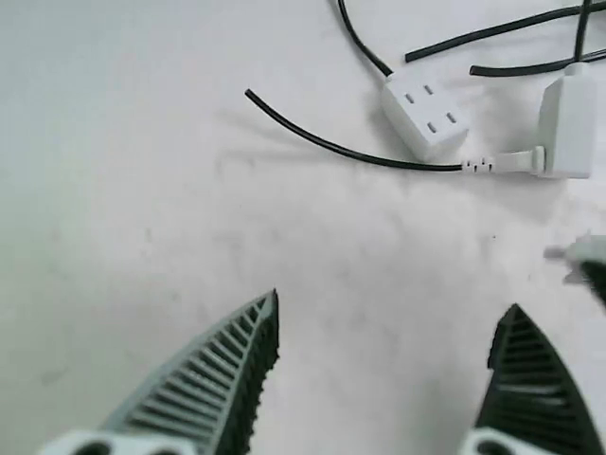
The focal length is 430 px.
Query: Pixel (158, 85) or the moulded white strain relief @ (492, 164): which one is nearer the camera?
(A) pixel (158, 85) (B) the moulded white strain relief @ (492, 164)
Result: B
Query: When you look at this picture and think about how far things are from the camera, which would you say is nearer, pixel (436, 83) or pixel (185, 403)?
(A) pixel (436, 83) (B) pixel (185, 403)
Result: B
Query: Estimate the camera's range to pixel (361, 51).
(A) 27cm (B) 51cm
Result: A
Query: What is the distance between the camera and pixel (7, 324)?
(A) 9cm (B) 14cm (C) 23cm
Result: C
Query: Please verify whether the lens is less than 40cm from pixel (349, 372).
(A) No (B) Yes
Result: B
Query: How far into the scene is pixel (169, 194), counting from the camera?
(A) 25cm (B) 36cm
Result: A
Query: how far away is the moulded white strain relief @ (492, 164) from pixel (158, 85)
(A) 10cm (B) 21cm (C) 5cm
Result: B
